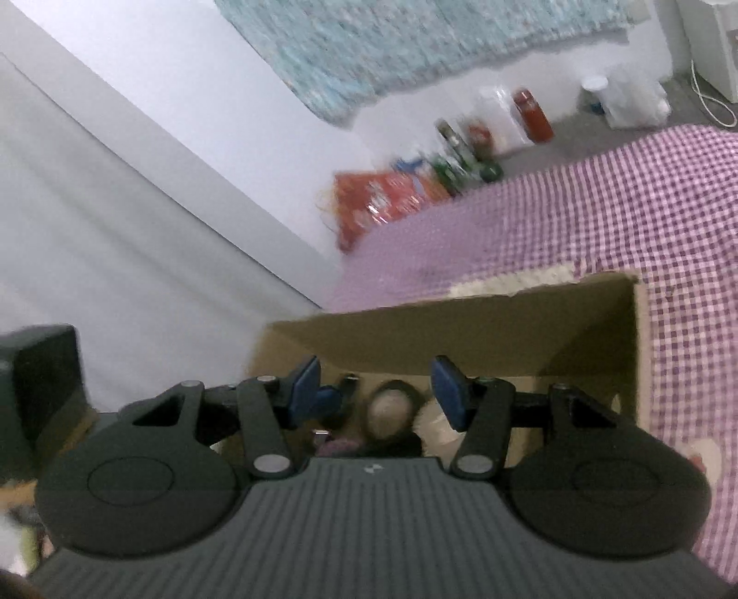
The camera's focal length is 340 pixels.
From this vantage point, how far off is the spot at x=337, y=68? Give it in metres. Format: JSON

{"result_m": 0.91}

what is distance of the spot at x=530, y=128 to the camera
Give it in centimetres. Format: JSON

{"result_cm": 99}

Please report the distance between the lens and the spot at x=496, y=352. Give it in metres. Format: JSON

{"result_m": 0.23}

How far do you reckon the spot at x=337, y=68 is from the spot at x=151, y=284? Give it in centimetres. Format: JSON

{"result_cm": 96}

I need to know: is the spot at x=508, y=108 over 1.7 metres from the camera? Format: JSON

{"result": false}

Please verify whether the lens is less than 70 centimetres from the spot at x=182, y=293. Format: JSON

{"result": false}

